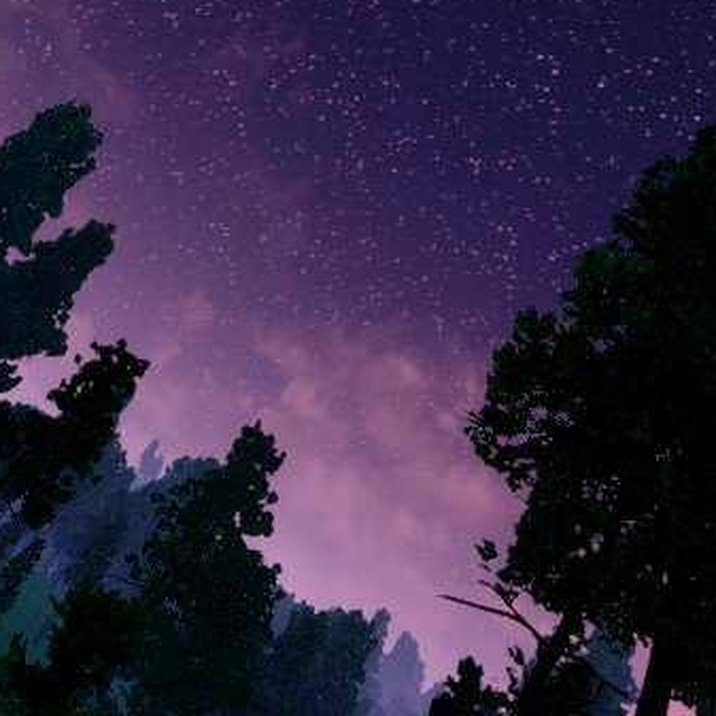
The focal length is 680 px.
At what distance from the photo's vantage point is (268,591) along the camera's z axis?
76802mm

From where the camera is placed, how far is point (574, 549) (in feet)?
73.8

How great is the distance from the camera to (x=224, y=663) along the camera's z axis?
7159 centimetres

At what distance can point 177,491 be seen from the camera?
254 feet

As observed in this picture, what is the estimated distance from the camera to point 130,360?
4845 centimetres

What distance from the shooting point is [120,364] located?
4808 cm

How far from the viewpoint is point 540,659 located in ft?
81.0

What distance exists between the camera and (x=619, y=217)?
102ft

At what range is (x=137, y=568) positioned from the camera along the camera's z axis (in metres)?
70.4
